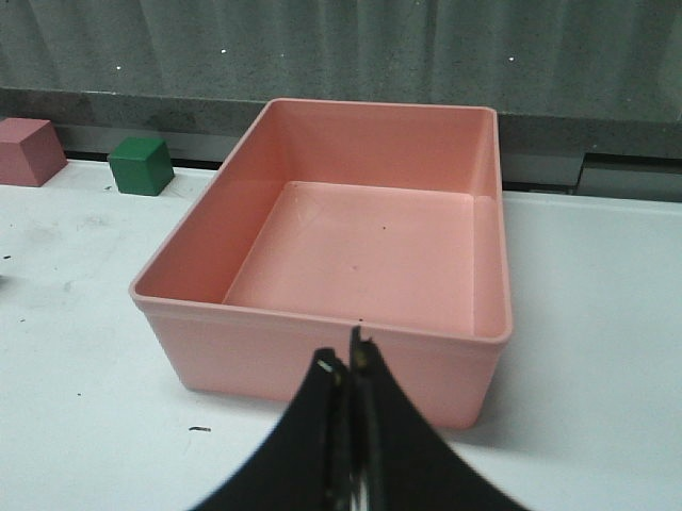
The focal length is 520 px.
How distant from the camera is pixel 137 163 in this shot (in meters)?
0.59

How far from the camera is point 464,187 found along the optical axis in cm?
58.9

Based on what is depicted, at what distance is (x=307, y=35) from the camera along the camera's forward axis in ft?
2.52

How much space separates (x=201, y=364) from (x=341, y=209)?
0.26 meters

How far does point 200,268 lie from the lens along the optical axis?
42.9 centimetres

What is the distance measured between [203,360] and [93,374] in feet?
0.37

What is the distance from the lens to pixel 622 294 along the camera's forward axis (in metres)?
0.47

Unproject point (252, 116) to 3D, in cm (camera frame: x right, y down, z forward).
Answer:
(-9.8, -14.6, 60.4)

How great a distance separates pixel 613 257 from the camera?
504mm

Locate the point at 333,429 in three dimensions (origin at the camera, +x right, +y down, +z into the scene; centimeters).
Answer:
(-0.1, 3.0, 8.3)

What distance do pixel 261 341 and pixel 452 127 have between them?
1.073 feet

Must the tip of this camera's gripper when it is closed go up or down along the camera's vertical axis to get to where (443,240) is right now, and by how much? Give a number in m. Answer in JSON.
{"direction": "up", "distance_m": 0.035}

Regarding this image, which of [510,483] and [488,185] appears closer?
[510,483]

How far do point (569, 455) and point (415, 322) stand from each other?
148 mm

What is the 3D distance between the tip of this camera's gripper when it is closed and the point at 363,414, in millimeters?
31

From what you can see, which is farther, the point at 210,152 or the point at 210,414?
the point at 210,152

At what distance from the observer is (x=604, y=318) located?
0.44m

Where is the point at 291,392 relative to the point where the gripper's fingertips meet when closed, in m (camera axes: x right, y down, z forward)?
(-0.036, 0.074, 0.255)

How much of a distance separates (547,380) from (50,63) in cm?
71.6

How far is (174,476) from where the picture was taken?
348mm

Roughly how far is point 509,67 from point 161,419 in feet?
1.79

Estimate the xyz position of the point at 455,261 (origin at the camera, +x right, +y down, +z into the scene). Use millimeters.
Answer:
(113, 17, 504)

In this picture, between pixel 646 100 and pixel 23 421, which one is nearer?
pixel 23 421

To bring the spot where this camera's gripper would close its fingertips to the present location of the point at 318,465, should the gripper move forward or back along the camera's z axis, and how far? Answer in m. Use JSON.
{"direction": "back", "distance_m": 0.045}

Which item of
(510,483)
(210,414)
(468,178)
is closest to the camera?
(510,483)

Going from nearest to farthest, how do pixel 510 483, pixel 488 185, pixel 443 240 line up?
pixel 510 483, pixel 488 185, pixel 443 240

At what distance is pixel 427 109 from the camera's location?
0.54 meters
